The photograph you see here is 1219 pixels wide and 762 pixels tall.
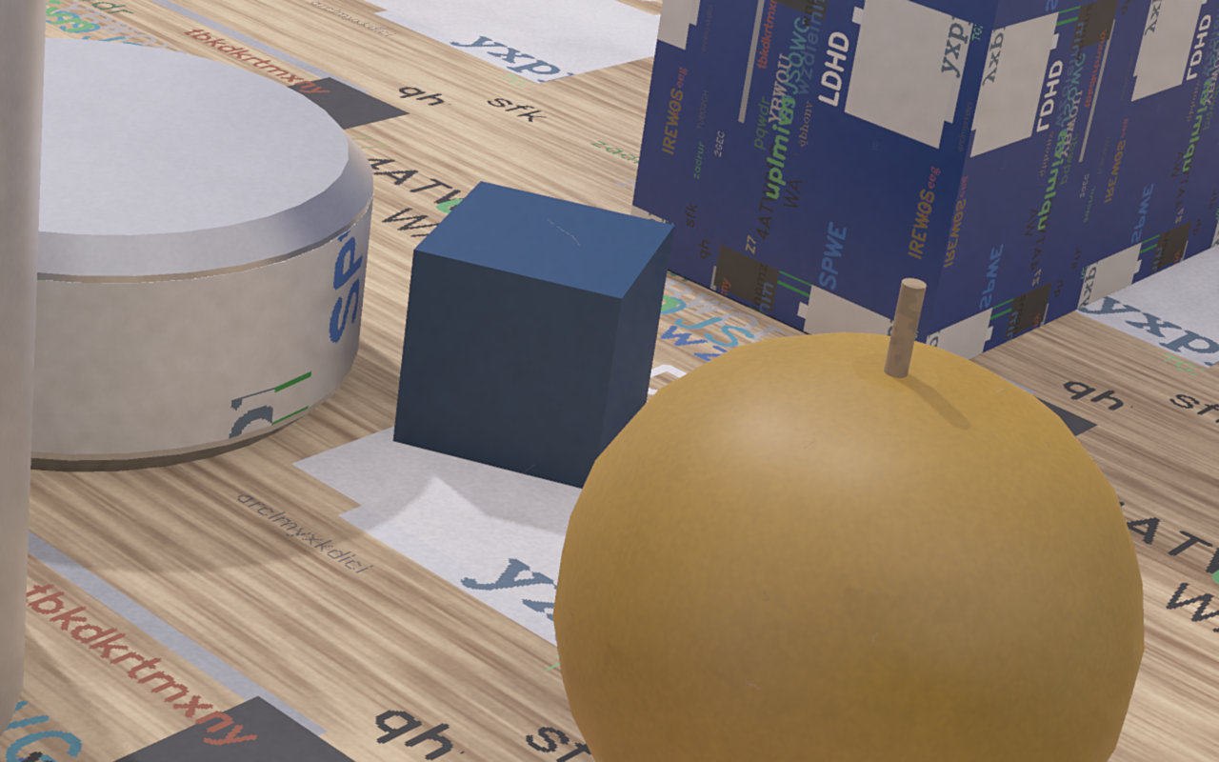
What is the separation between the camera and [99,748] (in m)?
0.270

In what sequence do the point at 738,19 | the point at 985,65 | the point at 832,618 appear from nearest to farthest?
1. the point at 832,618
2. the point at 985,65
3. the point at 738,19

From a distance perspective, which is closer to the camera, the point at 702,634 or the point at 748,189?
the point at 702,634

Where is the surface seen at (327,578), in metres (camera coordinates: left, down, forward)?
(0.036, 0.025, 0.309)

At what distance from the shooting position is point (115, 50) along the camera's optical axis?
1.228ft

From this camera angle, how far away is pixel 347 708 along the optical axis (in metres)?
0.283

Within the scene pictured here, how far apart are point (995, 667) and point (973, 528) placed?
0.014 metres

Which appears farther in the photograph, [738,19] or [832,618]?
[738,19]

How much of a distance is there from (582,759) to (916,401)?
0.066 meters

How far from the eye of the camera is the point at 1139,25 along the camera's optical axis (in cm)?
39.8

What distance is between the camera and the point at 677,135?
405 millimetres

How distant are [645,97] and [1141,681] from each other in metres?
0.216

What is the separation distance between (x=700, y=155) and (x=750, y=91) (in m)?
0.016

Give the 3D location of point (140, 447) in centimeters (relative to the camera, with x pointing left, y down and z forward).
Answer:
(6.3, 0.9, 32.2)

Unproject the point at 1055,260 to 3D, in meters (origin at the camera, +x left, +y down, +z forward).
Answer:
(-0.076, -0.020, 0.408)

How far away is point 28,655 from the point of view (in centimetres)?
28.4

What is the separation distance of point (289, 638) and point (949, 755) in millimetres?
96

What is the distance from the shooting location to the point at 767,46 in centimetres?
38.8

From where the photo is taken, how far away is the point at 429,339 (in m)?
0.337

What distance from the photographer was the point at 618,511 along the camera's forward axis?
24.6 cm

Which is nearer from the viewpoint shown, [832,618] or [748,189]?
[832,618]

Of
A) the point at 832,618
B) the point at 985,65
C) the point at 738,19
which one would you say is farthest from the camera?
the point at 738,19
